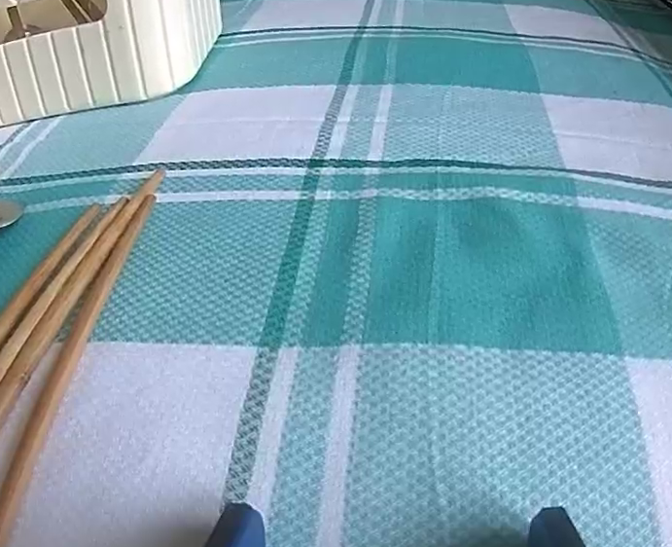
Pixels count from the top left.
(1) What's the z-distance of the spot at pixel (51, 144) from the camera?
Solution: approx. 0.270 metres
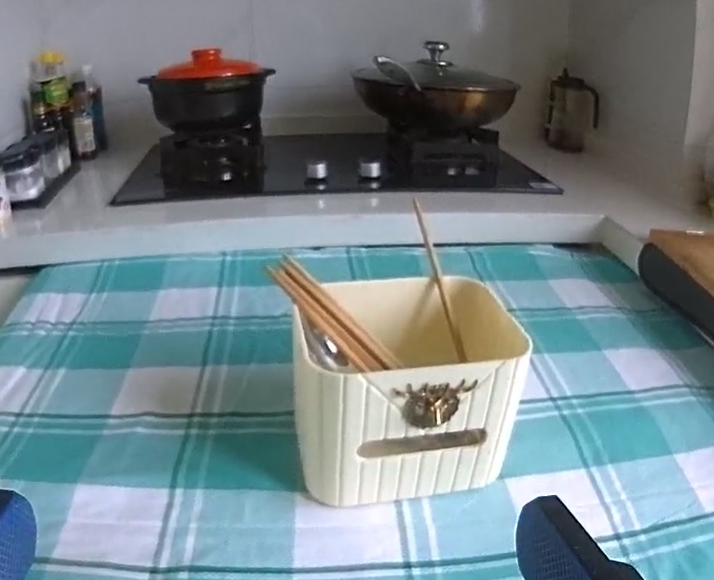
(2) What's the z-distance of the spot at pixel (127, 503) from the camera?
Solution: approx. 0.399 metres
